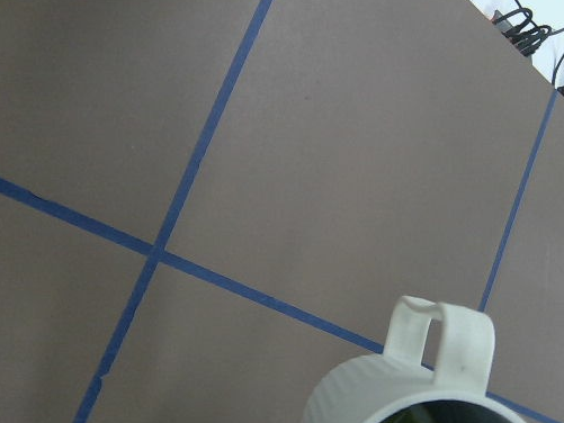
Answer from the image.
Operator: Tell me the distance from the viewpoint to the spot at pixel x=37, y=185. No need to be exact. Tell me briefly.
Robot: I'd say 380 mm.
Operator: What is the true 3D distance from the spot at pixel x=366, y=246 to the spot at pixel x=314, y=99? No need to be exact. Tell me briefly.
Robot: Around 157 mm.
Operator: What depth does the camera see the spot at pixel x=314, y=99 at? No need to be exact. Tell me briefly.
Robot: About 499 mm.
